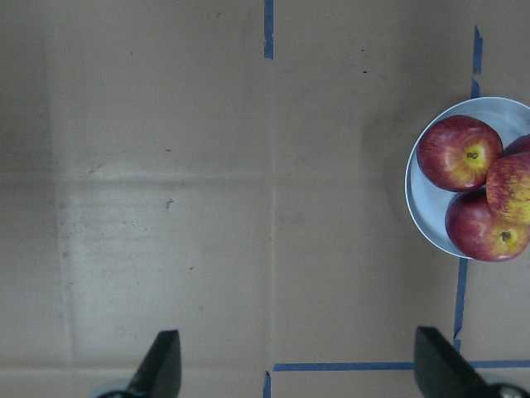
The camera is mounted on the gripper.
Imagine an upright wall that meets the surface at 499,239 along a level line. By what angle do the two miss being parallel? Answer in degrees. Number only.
77
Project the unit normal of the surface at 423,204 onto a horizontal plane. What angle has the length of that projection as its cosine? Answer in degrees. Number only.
86
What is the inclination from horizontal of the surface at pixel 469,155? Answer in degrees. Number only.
6
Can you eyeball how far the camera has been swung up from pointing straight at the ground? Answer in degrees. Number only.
8
